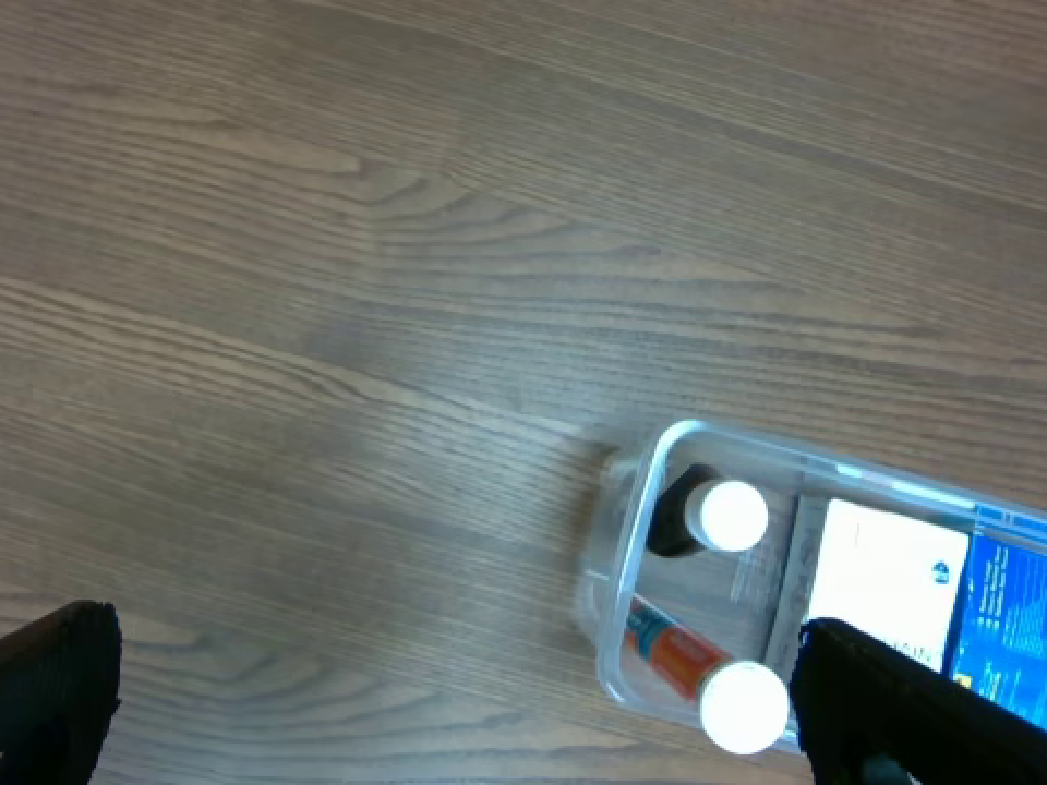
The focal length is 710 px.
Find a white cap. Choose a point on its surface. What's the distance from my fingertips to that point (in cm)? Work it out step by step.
Where the fingertips would meet: pixel (447, 644), depth ≈ 9.5 cm
White cap: pixel (725, 509), depth ≈ 29.8 cm
Forward = object depth - fingertip depth = 29.8 - 9.5 = 20.3 cm
Right of the fingertips ≈ 11.5 cm
Down from the fingertips ≈ 1.5 cm
Total distance = √(forward² + right² + down²) = √(20.3² + 11.5² + 1.5²) = 23.4 cm
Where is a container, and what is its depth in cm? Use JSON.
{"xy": [736, 596], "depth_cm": 41.3}
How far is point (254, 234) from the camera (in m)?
0.407
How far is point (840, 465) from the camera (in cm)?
32.3
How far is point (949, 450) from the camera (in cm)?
43.3
